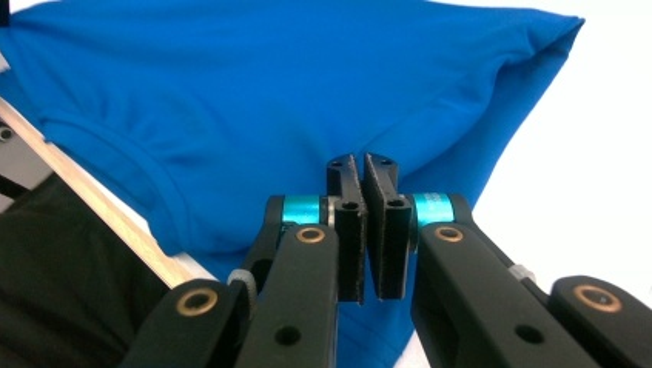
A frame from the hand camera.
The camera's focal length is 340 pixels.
Input: ok so point (136,202) and point (295,250), which one is further away from the camera in this shot
Output: Point (136,202).
Input: Judge whether point (531,45) lies more than 0.43 m away from the camera. (Y/N)
Output: N
Input: distance from point (136,202) to point (295,250)?
Output: I get 0.133 m.
